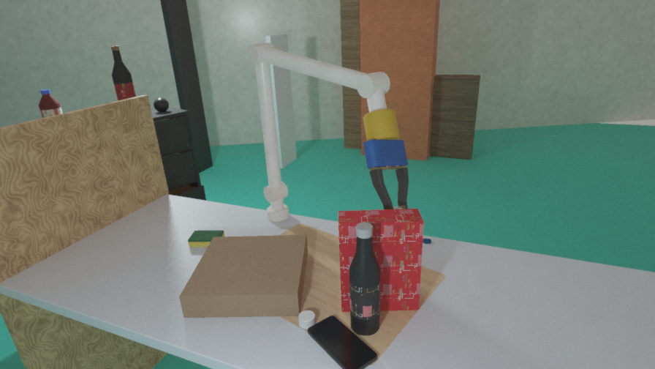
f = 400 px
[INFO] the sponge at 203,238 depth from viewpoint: 113.2 cm
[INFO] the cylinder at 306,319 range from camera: 81.0 cm
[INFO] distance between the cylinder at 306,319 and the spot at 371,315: 13.6 cm
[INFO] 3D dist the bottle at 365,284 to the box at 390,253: 9.2 cm
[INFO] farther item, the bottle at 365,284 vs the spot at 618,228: The spot at 618,228
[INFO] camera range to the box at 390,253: 79.8 cm
